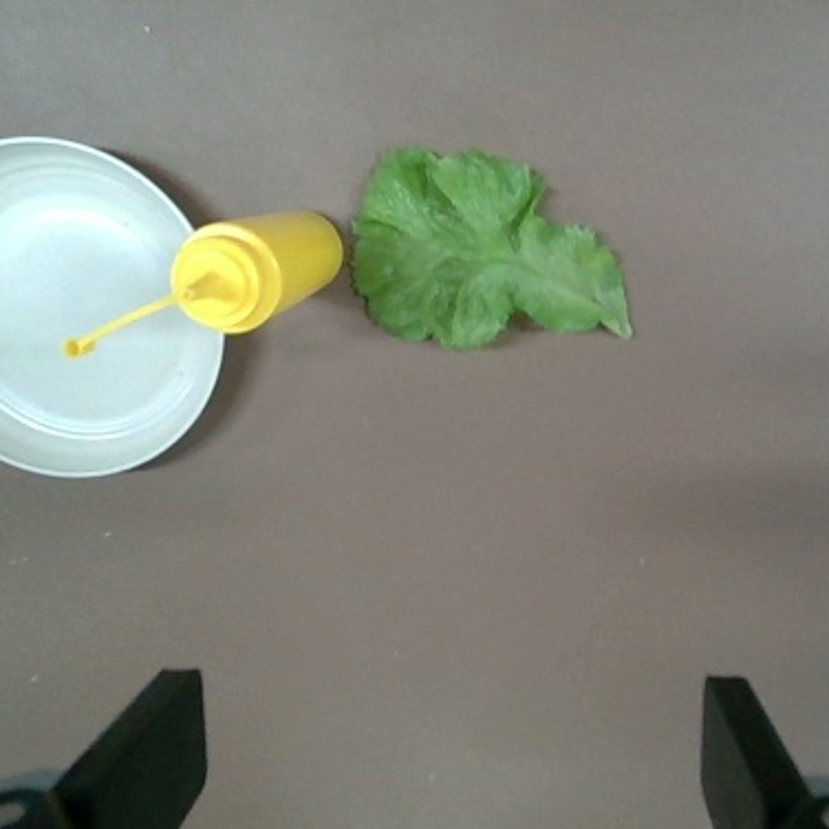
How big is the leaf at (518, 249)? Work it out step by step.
True size: about 14.8 cm
Edge pixels: (353, 249), (611, 249)
Size in the image = 611 - 353 = 258 px
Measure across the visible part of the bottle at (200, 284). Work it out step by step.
True size: about 3.9 cm
Edge pixels: (192, 235), (207, 326)
Size in the image = sqrt((207 - 192)^2 + (326 - 235)^2) = 92 px
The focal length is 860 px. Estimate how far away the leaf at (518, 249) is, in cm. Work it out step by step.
Distance = focal length * true size / size in the image = 860 * 14.8 / 258 = 49.3 cm
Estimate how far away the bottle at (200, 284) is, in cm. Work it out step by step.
Distance = focal length * true size / size in the image = 860 * 3.9 / 92 = 36.5 cm
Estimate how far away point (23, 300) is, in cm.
50.7
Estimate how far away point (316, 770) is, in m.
0.586
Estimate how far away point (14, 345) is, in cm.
51.4
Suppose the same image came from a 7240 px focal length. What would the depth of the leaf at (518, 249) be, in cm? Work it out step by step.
Distance = focal length * true size / size in the image = 7240 * 14.8 / 258 = 415.3 cm
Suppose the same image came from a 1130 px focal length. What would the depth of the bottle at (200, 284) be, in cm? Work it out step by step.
Distance = focal length * true size / size in the image = 1130 * 3.9 / 92 = 47.9 cm
